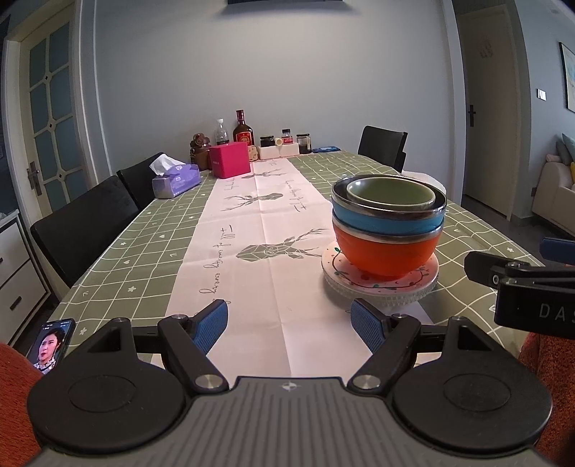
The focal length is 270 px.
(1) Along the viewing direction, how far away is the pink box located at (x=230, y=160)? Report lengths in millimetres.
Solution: 930 millimetres
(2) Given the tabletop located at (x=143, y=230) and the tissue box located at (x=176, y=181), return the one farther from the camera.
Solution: the tissue box
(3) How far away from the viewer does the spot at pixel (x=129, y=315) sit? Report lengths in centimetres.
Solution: 29.9 centimetres
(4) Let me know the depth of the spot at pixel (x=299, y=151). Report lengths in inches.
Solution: 48.9 inches
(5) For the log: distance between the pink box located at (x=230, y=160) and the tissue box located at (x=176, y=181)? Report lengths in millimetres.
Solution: 222 millimetres
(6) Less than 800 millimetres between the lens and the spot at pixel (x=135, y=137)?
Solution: no
